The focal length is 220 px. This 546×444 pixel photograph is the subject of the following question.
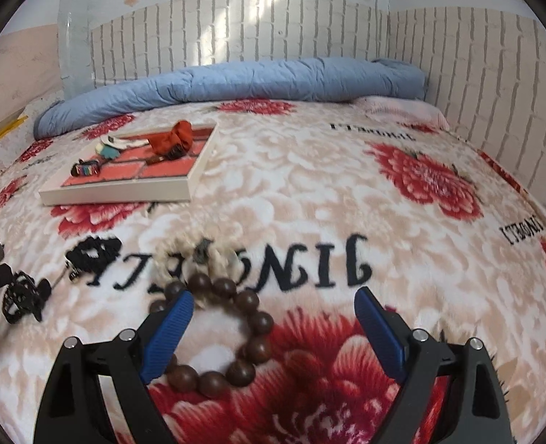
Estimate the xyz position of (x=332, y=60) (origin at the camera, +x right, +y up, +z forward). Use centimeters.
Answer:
(24.8, 67.8, 73.8)

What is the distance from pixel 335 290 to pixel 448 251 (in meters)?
0.162

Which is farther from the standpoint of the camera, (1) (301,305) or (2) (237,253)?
(2) (237,253)

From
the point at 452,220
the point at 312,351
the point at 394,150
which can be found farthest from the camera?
the point at 394,150

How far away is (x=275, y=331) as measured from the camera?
14.6cm

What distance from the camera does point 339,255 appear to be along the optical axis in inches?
8.09

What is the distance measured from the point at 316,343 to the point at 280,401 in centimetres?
5.0

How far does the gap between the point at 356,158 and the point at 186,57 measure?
1.164m

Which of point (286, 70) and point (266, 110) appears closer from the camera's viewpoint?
point (266, 110)

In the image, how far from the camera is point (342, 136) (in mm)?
469

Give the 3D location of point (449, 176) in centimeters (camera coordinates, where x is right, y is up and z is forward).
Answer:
(38.9, 10.2, 37.6)

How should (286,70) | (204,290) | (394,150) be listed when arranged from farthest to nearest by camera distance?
(286,70) → (394,150) → (204,290)

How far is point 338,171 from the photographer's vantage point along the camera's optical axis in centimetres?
33.2

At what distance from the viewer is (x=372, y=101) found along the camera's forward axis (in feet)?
2.272

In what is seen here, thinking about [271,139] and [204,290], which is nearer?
[204,290]

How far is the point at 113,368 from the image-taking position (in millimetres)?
48

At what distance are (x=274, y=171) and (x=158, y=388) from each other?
29.6cm

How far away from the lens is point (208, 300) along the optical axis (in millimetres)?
161

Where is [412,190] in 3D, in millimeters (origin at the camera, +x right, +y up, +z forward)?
(225, 51, 309)

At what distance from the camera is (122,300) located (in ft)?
0.517

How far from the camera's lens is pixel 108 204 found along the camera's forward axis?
267 mm

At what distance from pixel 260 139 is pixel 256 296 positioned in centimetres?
33.7

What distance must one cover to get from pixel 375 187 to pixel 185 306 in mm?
297
